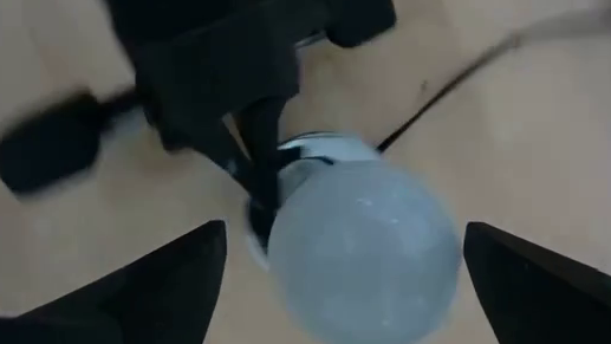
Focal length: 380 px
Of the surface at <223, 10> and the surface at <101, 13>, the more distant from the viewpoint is the surface at <101, 13>.
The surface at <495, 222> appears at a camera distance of 26.5 cm.
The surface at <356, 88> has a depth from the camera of 25.4 cm.
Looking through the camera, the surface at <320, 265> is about 10.9 cm away.
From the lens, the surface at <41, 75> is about 23.6 cm away.
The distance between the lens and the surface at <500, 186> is 26.4 cm.
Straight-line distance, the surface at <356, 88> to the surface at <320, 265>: 17.0 cm.
